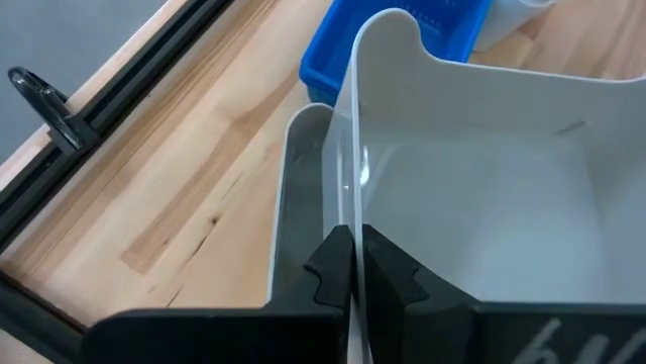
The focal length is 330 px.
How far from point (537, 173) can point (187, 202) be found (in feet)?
0.863

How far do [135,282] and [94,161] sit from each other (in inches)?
4.15

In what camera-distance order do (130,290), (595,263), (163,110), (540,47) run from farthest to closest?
(540,47) > (163,110) > (130,290) > (595,263)

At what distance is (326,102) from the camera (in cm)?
27.4

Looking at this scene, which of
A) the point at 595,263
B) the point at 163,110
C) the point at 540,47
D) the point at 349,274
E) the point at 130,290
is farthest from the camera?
the point at 540,47

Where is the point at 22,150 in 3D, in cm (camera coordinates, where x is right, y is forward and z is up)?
(-24.1, 25.8, 2.8)

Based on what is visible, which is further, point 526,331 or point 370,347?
point 370,347

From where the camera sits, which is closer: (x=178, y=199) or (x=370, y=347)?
(x=370, y=347)

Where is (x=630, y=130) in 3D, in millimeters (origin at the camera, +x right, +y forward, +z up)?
(187, 199, 33)

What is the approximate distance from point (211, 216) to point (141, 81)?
0.422ft

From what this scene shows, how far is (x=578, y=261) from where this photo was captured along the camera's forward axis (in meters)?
0.208

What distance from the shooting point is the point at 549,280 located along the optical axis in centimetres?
20.1

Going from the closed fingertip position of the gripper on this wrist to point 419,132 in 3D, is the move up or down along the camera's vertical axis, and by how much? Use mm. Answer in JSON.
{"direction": "up", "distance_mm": 50}

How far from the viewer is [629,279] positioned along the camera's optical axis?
0.646 feet

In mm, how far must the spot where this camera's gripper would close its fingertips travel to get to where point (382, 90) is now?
90

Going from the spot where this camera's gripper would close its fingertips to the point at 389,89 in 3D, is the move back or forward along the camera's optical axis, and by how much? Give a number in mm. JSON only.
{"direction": "forward", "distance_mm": 57}

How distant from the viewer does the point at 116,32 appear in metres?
1.078

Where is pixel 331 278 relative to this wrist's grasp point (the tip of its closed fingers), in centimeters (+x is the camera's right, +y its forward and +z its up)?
(-0.9, -4.2, 0.0)

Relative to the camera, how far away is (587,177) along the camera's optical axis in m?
0.220

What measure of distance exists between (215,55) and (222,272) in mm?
197

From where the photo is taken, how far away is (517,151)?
0.685 feet

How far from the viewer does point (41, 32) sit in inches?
40.64

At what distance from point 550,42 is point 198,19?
15.23 inches

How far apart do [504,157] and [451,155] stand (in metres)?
0.038

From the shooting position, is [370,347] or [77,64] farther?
[77,64]

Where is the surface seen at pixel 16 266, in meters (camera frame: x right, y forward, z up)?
(-0.233, 0.245, -0.061)

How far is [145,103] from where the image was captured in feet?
0.930
